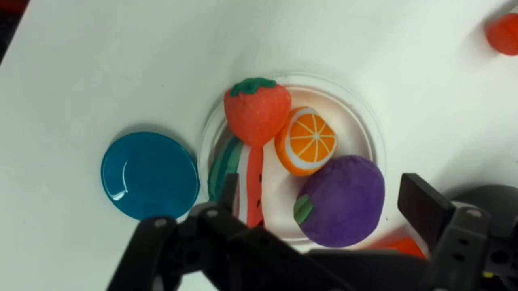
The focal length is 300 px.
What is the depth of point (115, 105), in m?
0.29
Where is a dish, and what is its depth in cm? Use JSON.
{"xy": [149, 176], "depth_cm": 30.3}
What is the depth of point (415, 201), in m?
0.14
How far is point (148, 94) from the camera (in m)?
0.29
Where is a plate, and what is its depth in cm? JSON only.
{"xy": [351, 130], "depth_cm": 28.3}
